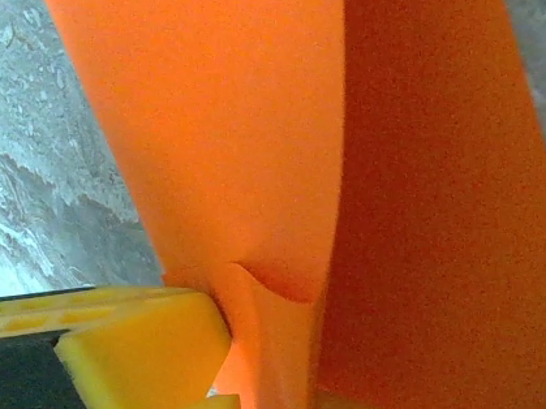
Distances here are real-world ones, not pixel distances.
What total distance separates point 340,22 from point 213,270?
0.07 m

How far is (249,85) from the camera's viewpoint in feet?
0.28

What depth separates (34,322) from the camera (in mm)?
104

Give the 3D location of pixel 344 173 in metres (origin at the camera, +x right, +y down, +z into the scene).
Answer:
(0.011, -0.005, 0.076)

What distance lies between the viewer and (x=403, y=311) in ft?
0.25

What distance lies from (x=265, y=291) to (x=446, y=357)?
0.04m

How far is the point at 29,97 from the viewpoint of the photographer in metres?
0.16

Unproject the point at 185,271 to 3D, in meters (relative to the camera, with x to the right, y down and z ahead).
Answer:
(-0.022, 0.017, 0.125)

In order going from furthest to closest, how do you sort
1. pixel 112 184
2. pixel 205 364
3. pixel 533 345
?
pixel 112 184
pixel 205 364
pixel 533 345

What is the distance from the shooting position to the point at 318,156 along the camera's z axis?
0.08 m

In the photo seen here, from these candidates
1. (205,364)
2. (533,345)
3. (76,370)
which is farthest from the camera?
(205,364)

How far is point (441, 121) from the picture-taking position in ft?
0.21

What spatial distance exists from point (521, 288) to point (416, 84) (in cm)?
2.9

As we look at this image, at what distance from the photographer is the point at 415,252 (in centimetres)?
7.2

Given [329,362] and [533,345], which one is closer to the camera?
[533,345]

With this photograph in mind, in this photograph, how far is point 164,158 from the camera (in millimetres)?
113

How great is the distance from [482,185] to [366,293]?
0.03 meters

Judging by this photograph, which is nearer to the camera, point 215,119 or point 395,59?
point 395,59

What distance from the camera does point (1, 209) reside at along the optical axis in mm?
235

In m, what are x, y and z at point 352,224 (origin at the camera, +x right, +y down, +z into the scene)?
(0.012, 0.003, 0.079)

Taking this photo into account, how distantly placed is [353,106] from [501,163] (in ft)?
0.07

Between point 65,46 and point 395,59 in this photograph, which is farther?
point 65,46
